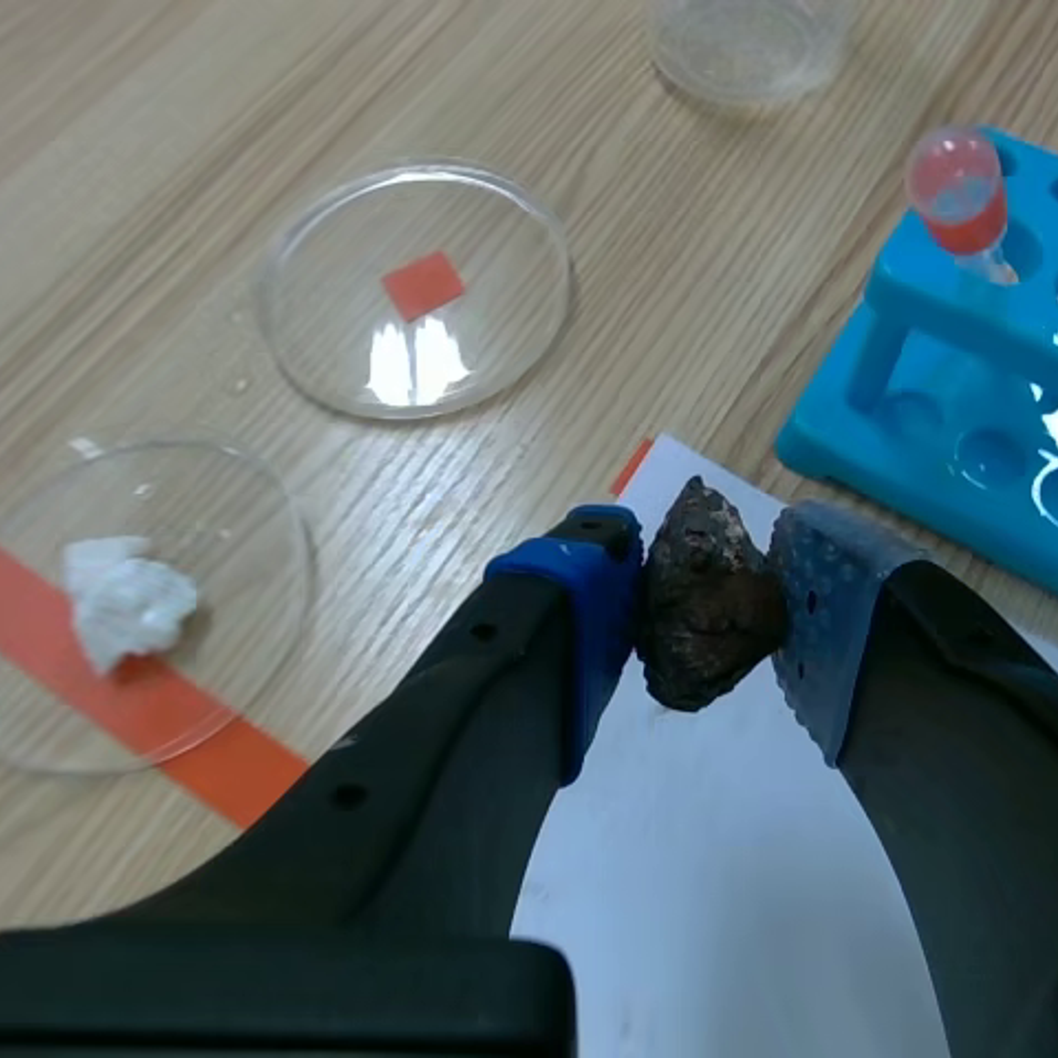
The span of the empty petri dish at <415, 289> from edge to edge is 3.7 in.
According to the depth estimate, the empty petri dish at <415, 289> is 10.1 in from the camera.
